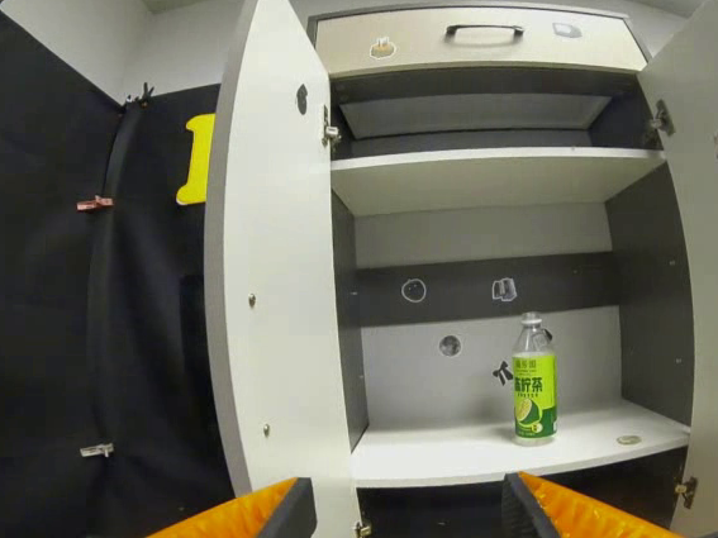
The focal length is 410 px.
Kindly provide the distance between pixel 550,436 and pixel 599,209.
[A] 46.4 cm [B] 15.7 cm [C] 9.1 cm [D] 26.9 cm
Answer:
A
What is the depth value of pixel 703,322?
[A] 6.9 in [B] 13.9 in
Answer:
B
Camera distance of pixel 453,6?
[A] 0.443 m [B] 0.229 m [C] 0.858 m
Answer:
A
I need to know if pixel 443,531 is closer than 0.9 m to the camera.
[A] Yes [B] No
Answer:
A
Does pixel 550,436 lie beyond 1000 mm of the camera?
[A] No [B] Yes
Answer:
A
